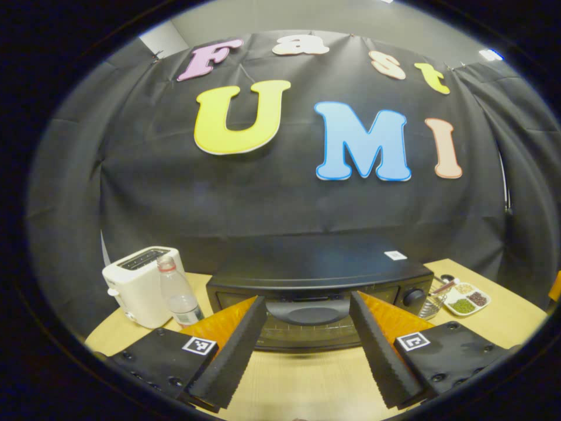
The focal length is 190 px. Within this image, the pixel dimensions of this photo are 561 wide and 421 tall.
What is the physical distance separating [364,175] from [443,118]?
0.619 metres

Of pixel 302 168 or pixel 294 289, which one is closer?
pixel 294 289

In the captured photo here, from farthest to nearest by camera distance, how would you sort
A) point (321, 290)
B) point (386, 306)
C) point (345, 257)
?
point (345, 257), point (321, 290), point (386, 306)

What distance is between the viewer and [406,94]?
1.744 ft

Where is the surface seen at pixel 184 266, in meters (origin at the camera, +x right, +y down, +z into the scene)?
(-0.398, 0.253, 0.666)

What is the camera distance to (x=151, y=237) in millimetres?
634

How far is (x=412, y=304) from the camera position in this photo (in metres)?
0.188

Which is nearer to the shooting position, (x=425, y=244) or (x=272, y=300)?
(x=272, y=300)

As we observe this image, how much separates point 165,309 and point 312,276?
40.7 cm

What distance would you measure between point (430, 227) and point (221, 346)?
84.3 centimetres

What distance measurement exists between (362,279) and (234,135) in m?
0.601

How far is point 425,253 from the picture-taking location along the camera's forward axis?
2.021 feet

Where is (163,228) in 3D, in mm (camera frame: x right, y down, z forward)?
(-463, 75, 628)

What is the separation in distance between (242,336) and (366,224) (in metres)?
0.618

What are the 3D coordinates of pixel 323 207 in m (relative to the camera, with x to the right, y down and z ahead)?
(0.143, -0.013, 0.613)

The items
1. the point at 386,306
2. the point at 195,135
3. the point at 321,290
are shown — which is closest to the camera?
the point at 386,306

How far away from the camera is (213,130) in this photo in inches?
22.90

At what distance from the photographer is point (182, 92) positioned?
579 mm

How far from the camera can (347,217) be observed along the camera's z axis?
612 mm

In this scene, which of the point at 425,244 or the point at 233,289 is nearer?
the point at 233,289

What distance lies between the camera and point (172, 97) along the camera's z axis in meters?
0.580

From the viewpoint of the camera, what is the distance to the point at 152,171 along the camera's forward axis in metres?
0.588

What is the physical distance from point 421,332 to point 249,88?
826 mm
